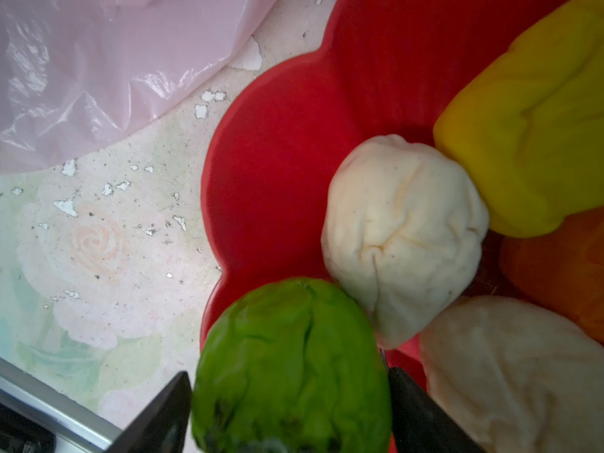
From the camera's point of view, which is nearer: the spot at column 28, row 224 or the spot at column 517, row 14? The spot at column 517, row 14.
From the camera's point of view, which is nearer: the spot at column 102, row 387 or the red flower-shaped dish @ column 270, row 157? The red flower-shaped dish @ column 270, row 157.
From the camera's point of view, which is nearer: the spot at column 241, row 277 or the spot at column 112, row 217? The spot at column 241, row 277.
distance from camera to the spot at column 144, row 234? Roughly 15.4 cm.
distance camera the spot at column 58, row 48 Roughly 14.4 cm.
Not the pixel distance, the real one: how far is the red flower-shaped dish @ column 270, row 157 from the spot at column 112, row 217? Roughly 11.7 cm.
